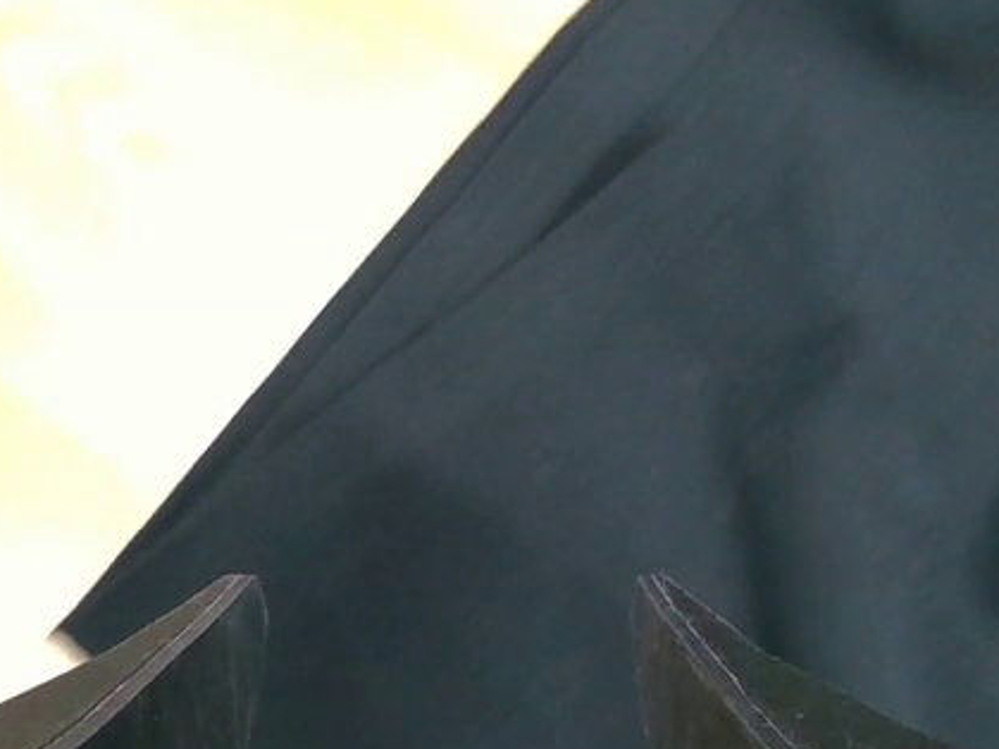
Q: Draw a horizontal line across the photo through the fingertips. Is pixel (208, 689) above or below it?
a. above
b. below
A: b.
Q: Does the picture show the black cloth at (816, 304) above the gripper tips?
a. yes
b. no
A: a.
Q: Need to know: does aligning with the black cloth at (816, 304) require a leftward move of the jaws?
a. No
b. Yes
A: a.
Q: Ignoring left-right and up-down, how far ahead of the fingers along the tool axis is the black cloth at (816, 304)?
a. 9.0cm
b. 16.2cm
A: a.
